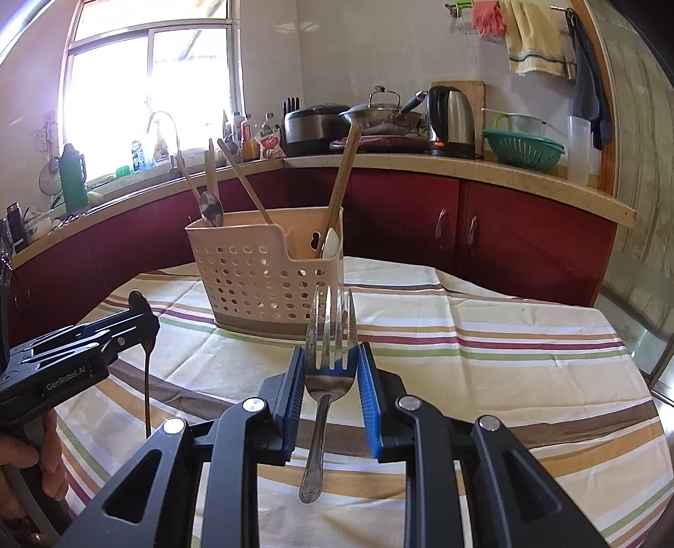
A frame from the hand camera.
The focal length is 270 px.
Tell me the distance from the camera to the striped cloth @ x=468, y=339. Report lengths in cm. Answer: 29.3 centimeters.
Camera-wise, the beige perforated utensil holder @ x=268, y=282 or the silver fork @ x=330, y=339, which is closer? Answer: The silver fork.
Measured from the camera, is point x=271, y=89 farther than the green colander @ x=523, y=149? Answer yes or no. Answer: Yes.
Is the kettle @ x=451, y=121 nearer the camera than point x=186, y=156, or is it the reverse? Answer: The kettle @ x=451, y=121.
For this image, determine the depth of point x=271, y=438. Report lengths in cm. Answer: 6.6 centimeters.
